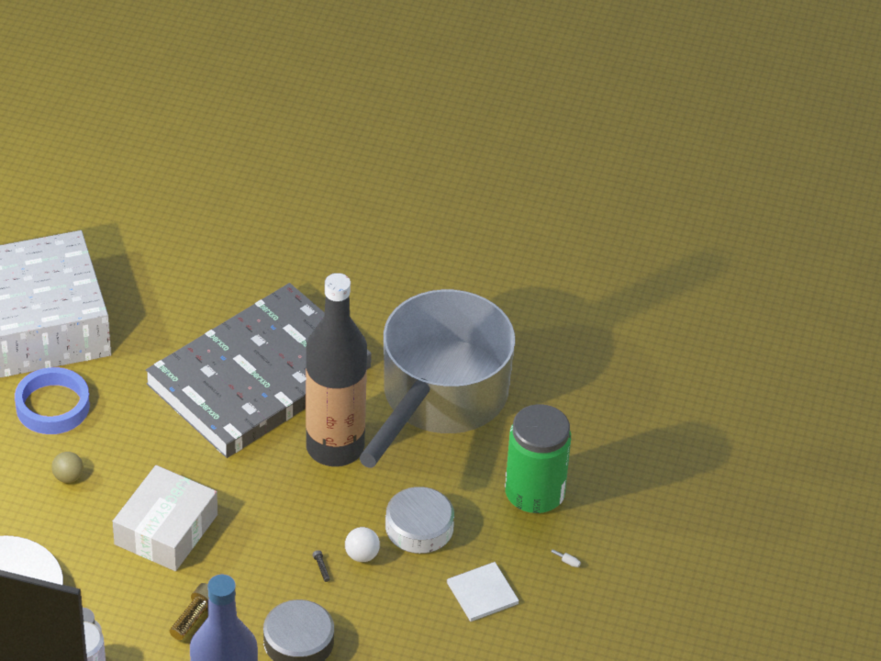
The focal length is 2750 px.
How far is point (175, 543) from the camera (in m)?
3.362
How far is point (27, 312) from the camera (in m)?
3.572
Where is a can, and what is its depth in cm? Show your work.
Location: (419, 520)
Opposite edges: (386, 520), (453, 520)
Apparent size = 453 - 386 = 67 px
Real size ≈ 8.3 cm
Distance = focal length × real size / apparent size = 2750 × 8.3 / 67 = 340.7 cm
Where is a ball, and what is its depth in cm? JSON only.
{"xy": [67, 467], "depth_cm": 345.4}
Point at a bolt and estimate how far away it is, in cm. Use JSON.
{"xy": [321, 565], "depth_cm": 339.6}
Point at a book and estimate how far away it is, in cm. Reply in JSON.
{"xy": [242, 371], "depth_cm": 358.5}
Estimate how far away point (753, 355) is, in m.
3.677
